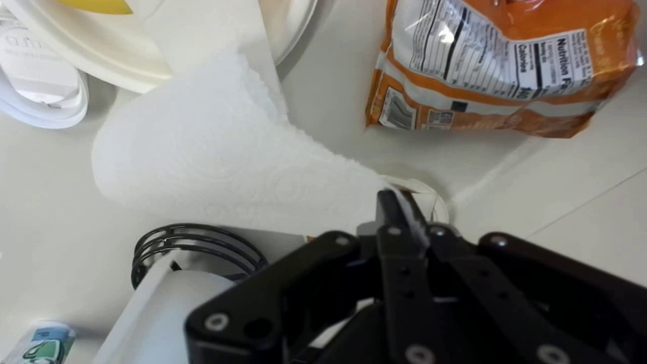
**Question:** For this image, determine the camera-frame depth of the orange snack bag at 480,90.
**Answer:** The orange snack bag at 480,90 sits about 0.223 meters away.

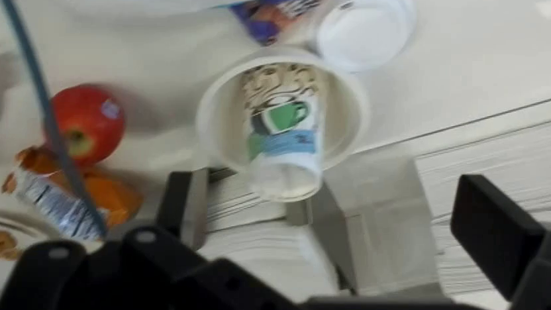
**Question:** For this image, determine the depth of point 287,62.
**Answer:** Point 287,62 sits about 0.415 meters away.

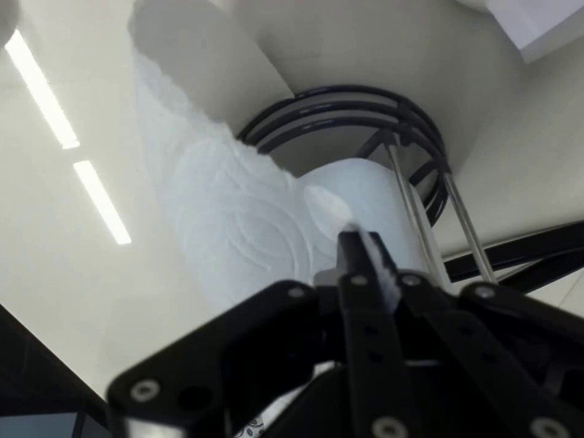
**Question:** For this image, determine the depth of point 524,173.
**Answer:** Point 524,173 sits about 0.354 meters away.

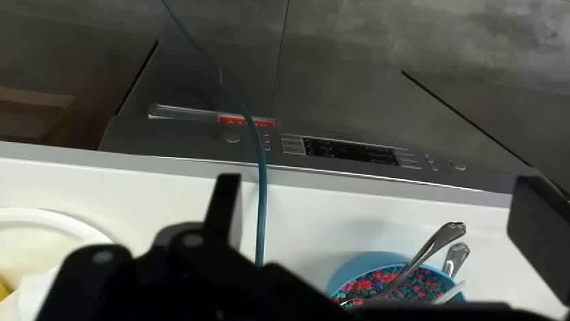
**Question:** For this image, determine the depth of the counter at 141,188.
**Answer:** The counter at 141,188 sits about 0.512 meters away.

